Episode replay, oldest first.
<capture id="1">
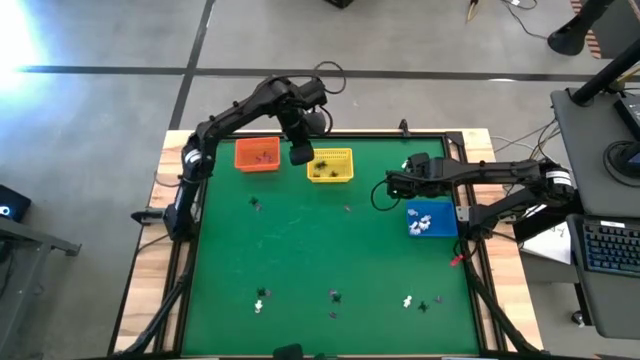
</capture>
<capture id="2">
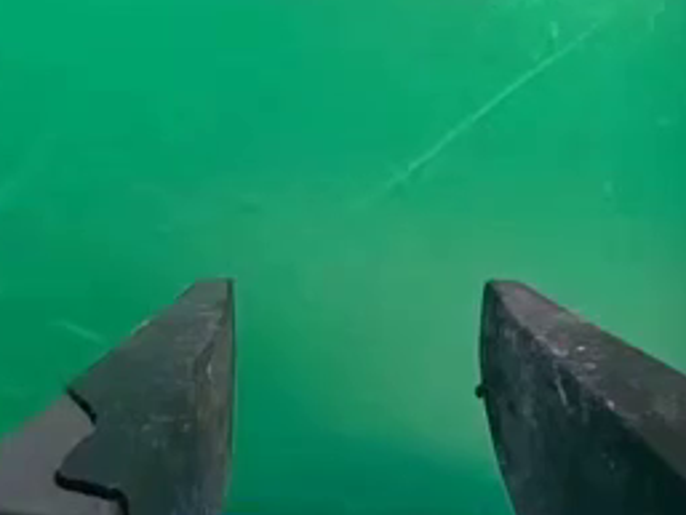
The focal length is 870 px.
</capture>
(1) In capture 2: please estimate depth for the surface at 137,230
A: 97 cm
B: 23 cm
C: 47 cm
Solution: B
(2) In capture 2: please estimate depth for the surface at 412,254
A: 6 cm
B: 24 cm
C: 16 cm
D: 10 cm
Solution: B
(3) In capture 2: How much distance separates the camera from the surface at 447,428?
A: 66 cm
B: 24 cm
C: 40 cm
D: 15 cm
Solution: B
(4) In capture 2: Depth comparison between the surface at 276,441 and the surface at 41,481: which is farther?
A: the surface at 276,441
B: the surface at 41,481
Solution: A
